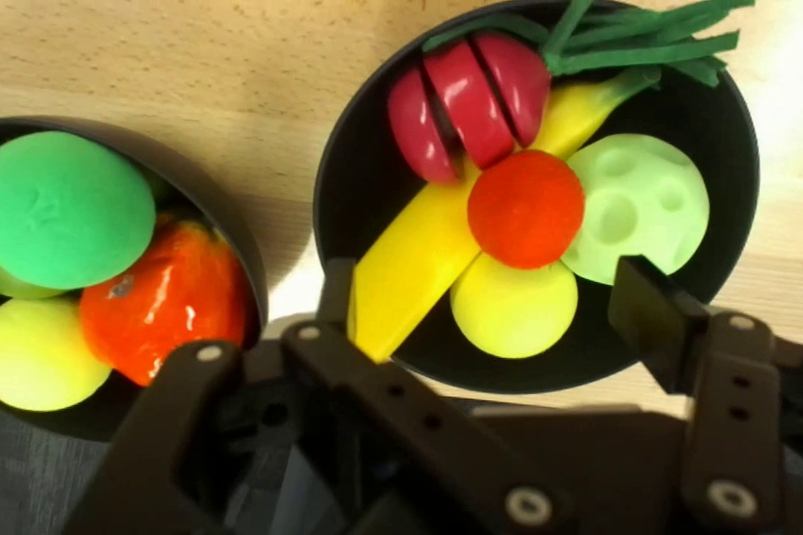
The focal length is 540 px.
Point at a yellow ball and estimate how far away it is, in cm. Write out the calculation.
Pixel: (515, 316)
Endpoints: (451, 301), (575, 314)
Span in the image = sqrt((575 - 451)**2 + (314 - 301)**2) = 125 px
Actual span ~ 6.0 cm
Distance from the camera = focal length * actual span / span in the image = 540 * 6.0 / 125 = 25.9 cm
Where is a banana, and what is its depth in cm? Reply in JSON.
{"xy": [412, 268], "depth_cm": 23.1}
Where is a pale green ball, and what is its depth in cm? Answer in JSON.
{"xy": [639, 204], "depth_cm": 21.8}
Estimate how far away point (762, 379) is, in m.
0.09
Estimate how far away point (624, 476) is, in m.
0.08
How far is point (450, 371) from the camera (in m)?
0.27
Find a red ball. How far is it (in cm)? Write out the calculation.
Pixel: (526, 210)
Endpoints: (497, 260), (555, 157)
Span in the image = sqrt((555 - 497)**2 + (260 - 157)**2) = 118 px
Actual span ~ 4.5 cm
Distance from the camera = focal length * actual span / span in the image = 540 * 4.5 / 118 = 20.6 cm
